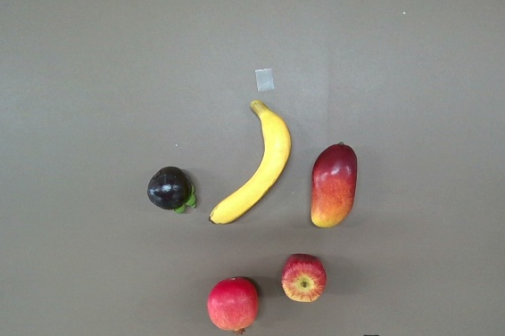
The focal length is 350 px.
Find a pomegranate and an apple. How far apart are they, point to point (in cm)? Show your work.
Pomegranate: at (233, 299), depth ≈ 50.2 cm
Apple: at (304, 277), depth ≈ 49.4 cm
Gap across the image ≈ 10.8 cm
Depth gap = 50.2 - 49.4 = 0.8 cm
Distance = √(gap across the image² + depth gap²) = √(10.8² + 0.8²) = 10.8 cm
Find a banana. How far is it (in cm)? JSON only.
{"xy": [247, 196], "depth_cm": 49.6}
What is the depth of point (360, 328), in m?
0.572
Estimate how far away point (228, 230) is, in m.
0.543
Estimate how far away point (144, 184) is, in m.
0.531
